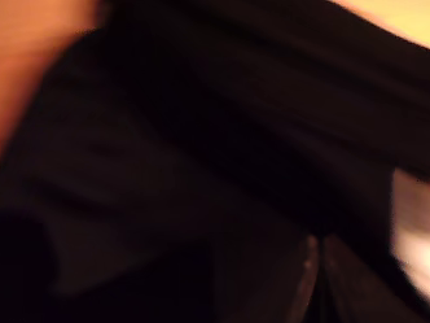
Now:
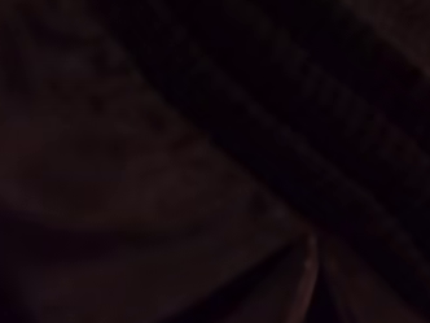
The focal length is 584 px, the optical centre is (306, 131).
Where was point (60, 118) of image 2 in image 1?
[321, 37]
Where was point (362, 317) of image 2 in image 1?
on the gripper
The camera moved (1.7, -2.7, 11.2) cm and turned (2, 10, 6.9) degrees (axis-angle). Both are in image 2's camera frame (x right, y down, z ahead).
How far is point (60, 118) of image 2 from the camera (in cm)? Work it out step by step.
Match in image 1: (321, 37)
Lens distortion: small
Corrected for the turn = (321, 37) rotated by (-2, -10, -6.9) degrees = (209, 62)
Disparity in x = 209 - 60 = 149 px
Pixels from centre = 209 - 306 = -97 px
Depth = (focal length × move right - pixels from centre × move ahead) / disparity = (584 × 1.7 - (-97) × 11.2) / 149 = (992.8 - (-1086.4)) / 149 = 2079.2 / 149 = 14.0 cm
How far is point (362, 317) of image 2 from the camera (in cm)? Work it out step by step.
Match in image 1: it moves with the camera, so can't triangulate
Depth by eye ≈ 9.3 cm
